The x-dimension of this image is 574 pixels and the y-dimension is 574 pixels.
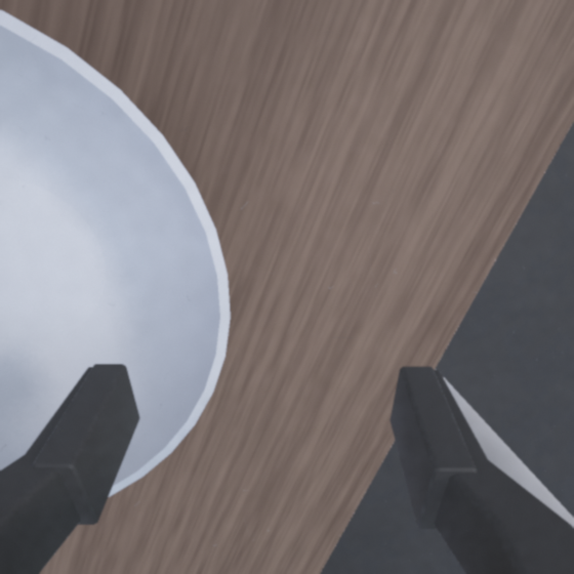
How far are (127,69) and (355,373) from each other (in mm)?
160

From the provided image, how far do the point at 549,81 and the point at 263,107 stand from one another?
0.387 ft

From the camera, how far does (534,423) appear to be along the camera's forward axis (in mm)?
1112

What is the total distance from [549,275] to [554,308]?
9.2 cm

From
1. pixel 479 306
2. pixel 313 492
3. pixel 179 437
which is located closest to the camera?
pixel 179 437

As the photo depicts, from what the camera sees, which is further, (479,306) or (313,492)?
(479,306)

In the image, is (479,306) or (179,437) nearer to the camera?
(179,437)

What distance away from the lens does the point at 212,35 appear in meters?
0.142

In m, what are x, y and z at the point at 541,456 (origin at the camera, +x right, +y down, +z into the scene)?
(0.727, 0.484, 1.162)

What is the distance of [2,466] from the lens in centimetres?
15.2

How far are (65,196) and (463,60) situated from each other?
16.0cm

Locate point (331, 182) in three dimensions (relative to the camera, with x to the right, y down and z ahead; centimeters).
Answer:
(1.8, -4.3, 16.7)

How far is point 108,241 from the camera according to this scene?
6.17 inches

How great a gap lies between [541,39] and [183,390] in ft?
0.631

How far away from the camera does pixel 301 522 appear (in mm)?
231

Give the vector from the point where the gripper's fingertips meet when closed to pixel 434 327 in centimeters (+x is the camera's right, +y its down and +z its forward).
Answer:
(7.9, -1.0, 8.6)

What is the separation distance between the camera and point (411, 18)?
15.0 centimetres

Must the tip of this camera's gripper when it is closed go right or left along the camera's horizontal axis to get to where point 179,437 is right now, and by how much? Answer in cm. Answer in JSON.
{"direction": "left", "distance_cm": 3.0}

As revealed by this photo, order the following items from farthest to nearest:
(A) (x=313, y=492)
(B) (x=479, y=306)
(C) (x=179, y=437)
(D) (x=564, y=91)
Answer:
(B) (x=479, y=306) > (A) (x=313, y=492) > (D) (x=564, y=91) > (C) (x=179, y=437)

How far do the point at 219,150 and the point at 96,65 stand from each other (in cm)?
4.9

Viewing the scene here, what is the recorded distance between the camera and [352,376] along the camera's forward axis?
20.2cm

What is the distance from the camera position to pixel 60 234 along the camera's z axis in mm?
154

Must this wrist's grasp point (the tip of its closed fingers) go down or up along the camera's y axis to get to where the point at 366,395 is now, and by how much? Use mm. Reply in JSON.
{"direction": "down", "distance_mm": 25}

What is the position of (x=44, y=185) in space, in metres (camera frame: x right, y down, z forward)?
(-0.087, -0.037, 0.147)

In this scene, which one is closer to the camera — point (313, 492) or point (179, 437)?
point (179, 437)

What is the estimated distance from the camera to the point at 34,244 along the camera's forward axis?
0.153 metres

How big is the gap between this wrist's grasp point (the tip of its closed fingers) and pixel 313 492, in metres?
0.141
